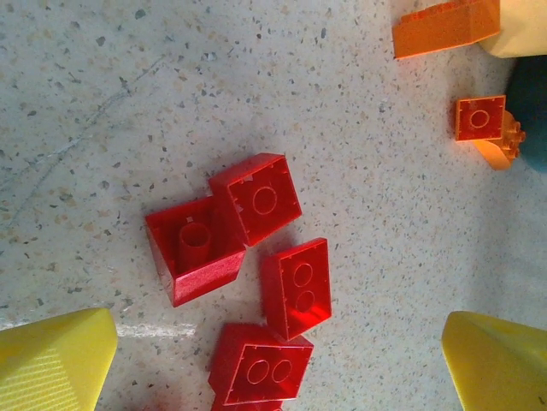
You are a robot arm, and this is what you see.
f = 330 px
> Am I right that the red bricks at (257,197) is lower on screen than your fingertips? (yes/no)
No
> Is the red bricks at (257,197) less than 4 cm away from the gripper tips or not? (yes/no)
No
